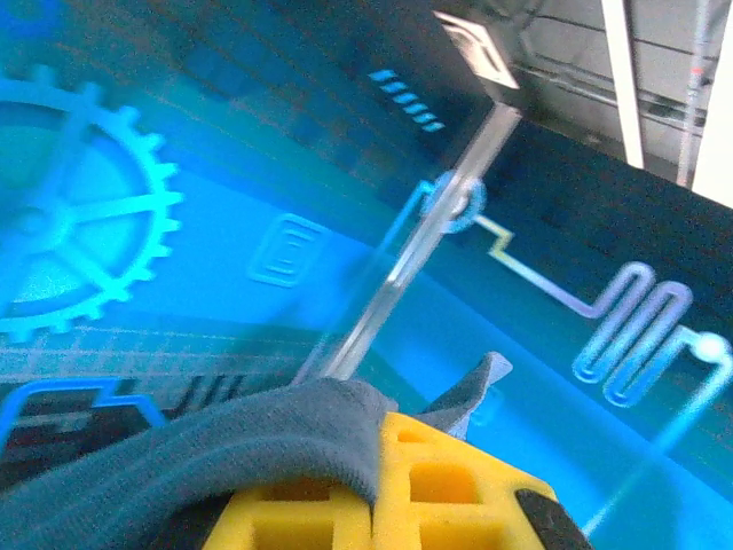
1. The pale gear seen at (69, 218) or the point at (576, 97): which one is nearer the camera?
The pale gear seen at (69, 218).
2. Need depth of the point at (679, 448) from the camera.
61.0 centimetres.
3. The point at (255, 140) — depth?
53.4 centimetres.
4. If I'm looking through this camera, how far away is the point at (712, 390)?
59.9 centimetres.
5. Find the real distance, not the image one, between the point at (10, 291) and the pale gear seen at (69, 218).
9.5 centimetres.
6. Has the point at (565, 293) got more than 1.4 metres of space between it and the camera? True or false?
False.
